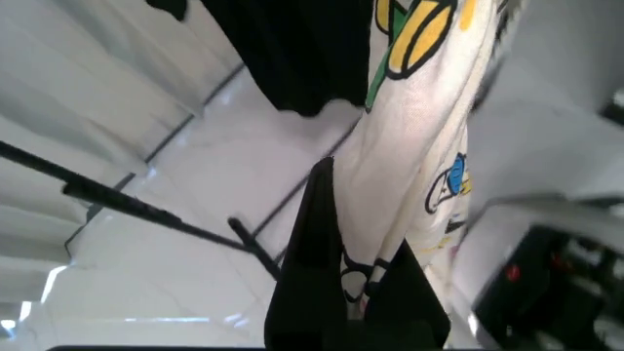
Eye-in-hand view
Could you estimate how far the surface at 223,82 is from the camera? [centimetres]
about 158.2 centimetres

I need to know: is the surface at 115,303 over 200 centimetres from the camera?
no

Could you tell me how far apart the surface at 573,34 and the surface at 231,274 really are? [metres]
about 1.518 metres

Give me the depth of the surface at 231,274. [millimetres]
about 1198 millimetres

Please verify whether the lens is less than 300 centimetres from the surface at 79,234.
yes

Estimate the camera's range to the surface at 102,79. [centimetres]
about 119.8 centimetres

